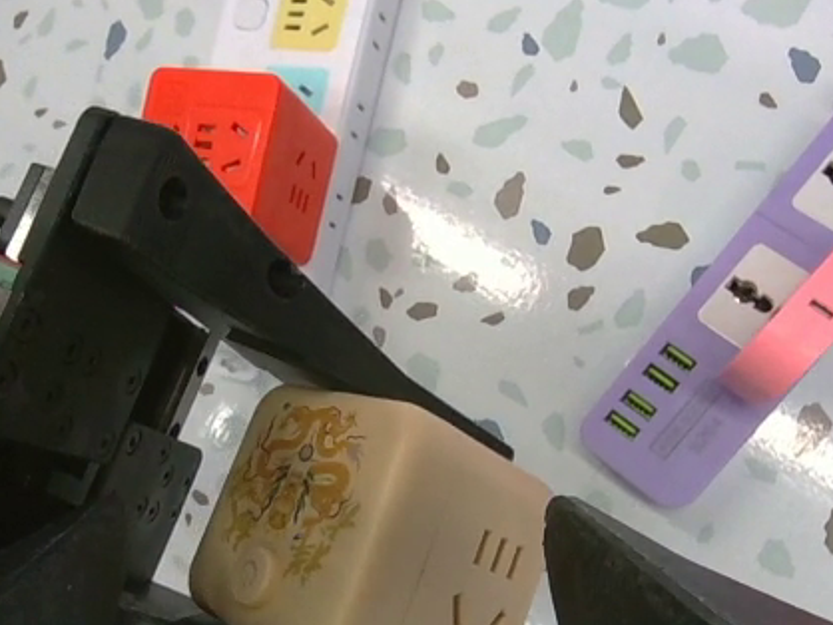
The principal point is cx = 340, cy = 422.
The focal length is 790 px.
<question>quick one: x, y, z of the purple power strip from the camera in cm? axes x right, y down, z forward.</question>
<answer>12.8, 0.1, 28.0</answer>
<question>Report the 3D vector pointing from the gripper's fingertips to the beige cube adapter. Axes: x right, y down, z forward. Units: cm.</question>
<answer>0.7, 0.6, -0.2</answer>
